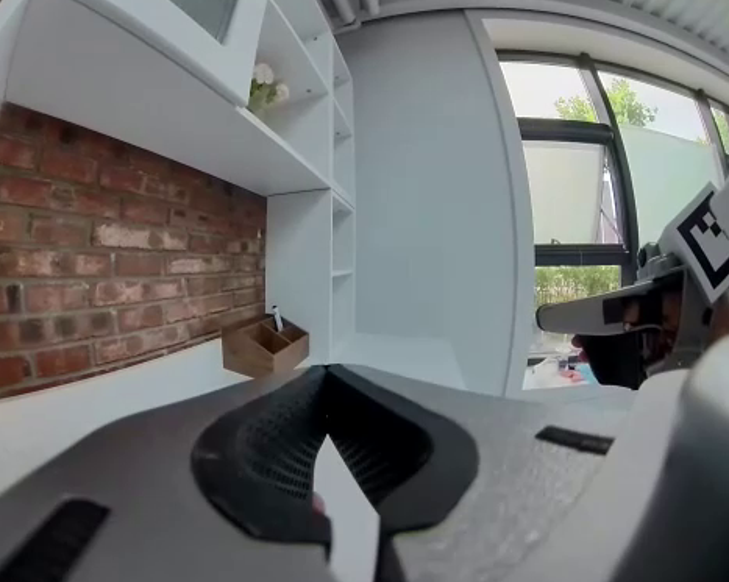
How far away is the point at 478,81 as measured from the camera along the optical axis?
3.307 ft

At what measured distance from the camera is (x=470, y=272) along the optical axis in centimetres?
117.7

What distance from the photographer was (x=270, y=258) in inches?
27.41

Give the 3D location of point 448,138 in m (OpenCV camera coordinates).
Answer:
(0.483, -0.793, 1.096)

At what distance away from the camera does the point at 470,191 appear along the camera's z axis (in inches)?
44.11

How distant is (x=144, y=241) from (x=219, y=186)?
0.928 ft

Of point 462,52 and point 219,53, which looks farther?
point 462,52

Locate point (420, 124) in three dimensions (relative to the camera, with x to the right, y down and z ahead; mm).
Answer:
(344, -899, 1109)

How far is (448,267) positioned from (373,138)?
821mm

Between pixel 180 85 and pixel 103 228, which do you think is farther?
pixel 103 228

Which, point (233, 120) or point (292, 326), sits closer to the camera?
point (233, 120)

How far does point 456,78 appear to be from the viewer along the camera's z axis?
102.7 centimetres

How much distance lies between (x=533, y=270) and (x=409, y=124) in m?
1.01

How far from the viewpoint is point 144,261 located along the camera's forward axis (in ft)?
1.23

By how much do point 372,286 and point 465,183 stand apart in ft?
2.40

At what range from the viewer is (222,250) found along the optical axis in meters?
0.61

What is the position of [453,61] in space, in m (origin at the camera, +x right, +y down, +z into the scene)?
(0.609, -1.324, 1.008)

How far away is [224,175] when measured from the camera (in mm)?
473

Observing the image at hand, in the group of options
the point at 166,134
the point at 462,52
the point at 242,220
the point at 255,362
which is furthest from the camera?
the point at 462,52

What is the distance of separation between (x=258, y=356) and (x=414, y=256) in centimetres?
92.3

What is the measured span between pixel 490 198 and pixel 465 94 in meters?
0.63

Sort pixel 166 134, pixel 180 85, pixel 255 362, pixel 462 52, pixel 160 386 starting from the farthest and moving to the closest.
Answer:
pixel 462 52 → pixel 255 362 → pixel 160 386 → pixel 166 134 → pixel 180 85

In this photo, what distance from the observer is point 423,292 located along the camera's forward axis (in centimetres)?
123.7
